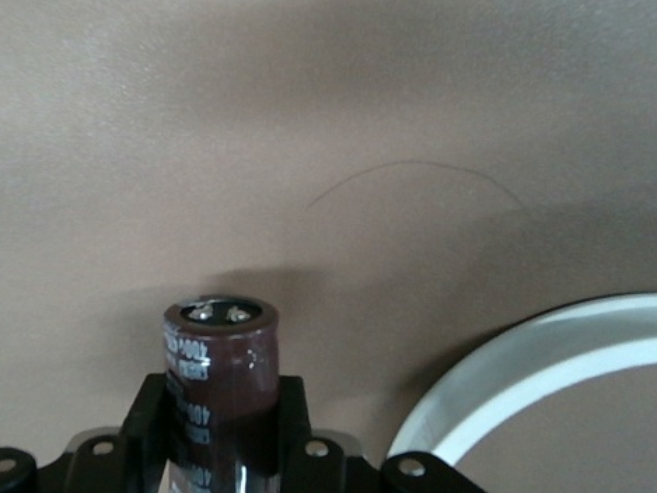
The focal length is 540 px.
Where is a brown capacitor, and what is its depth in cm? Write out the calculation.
Position in the image: (219, 336)
Endpoints: (174, 422), (275, 422)
Span in pixels = 275 - 174 = 101 px
Physical span ≈ 2.5 cm
Depth = focal length * physical span / span in pixels = 540 * 2.5 / 101 = 13.4 cm
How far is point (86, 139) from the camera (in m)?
0.159
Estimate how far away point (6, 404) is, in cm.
18.5
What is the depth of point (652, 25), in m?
0.142
